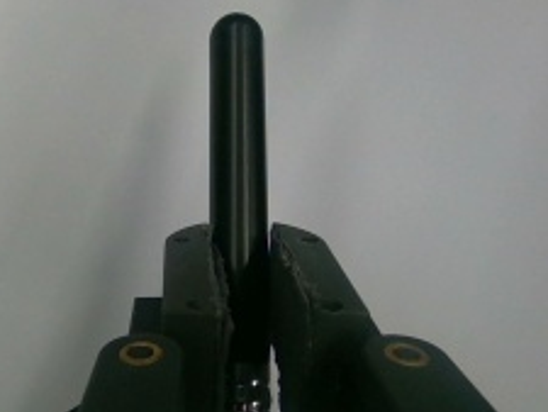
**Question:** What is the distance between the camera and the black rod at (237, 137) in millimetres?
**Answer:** 108mm

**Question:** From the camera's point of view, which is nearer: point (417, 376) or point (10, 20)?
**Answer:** point (417, 376)

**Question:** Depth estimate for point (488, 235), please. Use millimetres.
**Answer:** 196mm

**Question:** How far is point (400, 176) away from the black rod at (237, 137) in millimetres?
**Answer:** 104mm

